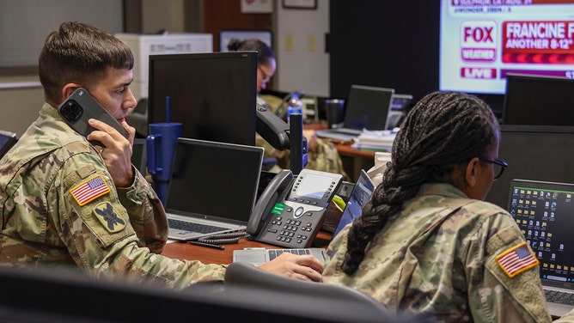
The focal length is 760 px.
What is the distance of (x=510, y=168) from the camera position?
2.21 m

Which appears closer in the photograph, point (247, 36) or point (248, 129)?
point (248, 129)

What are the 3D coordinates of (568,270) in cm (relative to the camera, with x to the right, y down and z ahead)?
(67, 26, 180)

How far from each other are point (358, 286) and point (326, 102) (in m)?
3.75

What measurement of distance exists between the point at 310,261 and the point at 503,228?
1.95 feet

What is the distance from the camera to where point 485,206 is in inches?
52.4

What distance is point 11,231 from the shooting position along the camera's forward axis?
1708 millimetres

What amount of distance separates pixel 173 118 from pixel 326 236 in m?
0.81

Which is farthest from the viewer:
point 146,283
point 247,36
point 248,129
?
point 247,36

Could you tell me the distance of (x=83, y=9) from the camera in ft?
20.0

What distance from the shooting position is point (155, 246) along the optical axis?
2111mm

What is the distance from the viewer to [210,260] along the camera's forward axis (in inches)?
83.3

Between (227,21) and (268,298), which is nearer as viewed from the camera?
(268,298)

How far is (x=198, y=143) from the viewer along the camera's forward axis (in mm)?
2574

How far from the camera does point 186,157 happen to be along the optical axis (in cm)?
260

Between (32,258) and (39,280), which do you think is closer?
(39,280)

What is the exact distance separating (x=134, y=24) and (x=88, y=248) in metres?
5.02

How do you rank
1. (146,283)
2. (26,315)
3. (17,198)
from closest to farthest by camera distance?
(26,315)
(146,283)
(17,198)

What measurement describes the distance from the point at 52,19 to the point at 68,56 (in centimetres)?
438

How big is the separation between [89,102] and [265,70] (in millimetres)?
2910

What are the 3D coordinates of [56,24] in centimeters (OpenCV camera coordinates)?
(-183, -108, 600)

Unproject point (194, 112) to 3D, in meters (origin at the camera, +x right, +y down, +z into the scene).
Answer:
(-0.33, -0.18, 2.71)

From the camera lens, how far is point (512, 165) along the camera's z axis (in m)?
2.20
